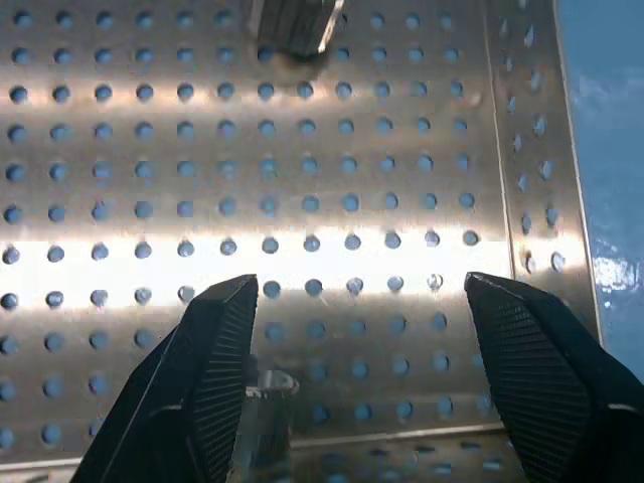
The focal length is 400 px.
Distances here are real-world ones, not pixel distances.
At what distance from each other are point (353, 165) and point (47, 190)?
0.123m

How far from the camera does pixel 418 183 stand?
0.167 m

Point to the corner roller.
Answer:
(264, 403)

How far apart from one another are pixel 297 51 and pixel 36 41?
0.108 metres

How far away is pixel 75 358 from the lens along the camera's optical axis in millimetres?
148

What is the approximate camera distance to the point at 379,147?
16.7 centimetres

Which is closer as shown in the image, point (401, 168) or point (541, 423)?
point (541, 423)

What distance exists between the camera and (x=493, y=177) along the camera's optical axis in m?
0.168

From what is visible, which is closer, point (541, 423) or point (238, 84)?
point (541, 423)

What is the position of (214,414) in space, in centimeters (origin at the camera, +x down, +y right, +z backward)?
(3.0, -1.7, -6.8)

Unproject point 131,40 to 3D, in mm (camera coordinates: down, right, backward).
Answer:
(-84, -78, -166)

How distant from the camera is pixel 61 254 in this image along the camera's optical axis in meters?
0.153

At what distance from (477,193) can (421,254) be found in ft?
0.117

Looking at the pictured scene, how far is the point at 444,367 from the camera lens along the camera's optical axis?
0.512ft

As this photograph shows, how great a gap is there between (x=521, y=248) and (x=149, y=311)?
0.151 meters

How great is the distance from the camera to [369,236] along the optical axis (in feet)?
0.534

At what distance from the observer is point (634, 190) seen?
0.173 metres

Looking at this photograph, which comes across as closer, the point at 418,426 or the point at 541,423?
the point at 541,423
